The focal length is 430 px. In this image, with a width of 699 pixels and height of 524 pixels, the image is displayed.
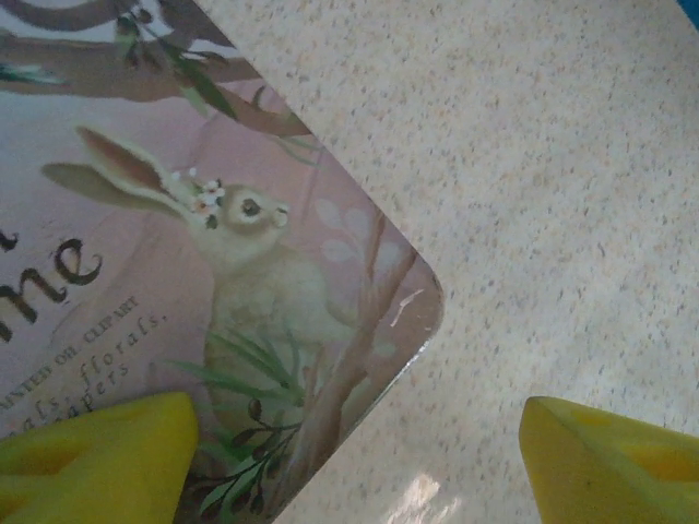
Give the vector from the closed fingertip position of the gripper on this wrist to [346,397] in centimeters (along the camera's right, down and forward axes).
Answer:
(-0.2, -0.1, 1.0)

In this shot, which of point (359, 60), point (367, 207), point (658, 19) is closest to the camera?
point (367, 207)

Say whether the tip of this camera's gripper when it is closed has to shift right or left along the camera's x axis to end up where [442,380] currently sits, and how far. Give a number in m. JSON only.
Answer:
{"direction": "right", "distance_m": 0.044}

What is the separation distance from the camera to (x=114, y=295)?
95 mm

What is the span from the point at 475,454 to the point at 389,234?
141 mm

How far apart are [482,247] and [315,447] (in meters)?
0.157

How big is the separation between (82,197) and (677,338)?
1.010ft

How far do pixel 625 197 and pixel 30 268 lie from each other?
0.298 m

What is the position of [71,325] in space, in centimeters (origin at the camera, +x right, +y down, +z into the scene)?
(-6.0, 1.4, 9.1)

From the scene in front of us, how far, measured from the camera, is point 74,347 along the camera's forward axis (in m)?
0.091

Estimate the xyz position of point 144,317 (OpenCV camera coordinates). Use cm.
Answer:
(-4.6, 1.3, 9.6)

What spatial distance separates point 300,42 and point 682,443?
22.1 centimetres

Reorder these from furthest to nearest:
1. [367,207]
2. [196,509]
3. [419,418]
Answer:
[419,418] → [367,207] → [196,509]

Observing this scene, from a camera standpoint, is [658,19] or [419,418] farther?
[658,19]

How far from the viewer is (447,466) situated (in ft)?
0.647

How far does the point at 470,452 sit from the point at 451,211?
0.120m

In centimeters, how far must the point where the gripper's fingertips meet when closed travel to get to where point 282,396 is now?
1.9

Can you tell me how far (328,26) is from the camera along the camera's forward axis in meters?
0.224

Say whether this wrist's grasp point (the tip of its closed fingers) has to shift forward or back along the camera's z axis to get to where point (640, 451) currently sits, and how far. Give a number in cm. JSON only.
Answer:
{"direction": "back", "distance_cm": 2.4}

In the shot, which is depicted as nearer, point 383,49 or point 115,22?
point 115,22

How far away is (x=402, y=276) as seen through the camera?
113 mm

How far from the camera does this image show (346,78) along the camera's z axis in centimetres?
22.1

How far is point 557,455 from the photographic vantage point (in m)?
0.078

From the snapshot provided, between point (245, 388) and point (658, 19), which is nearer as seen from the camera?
point (245, 388)

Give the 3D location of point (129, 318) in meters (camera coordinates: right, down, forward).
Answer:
(-0.049, 0.013, 0.095)

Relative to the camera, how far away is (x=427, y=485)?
0.193 m

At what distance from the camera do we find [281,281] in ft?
0.346
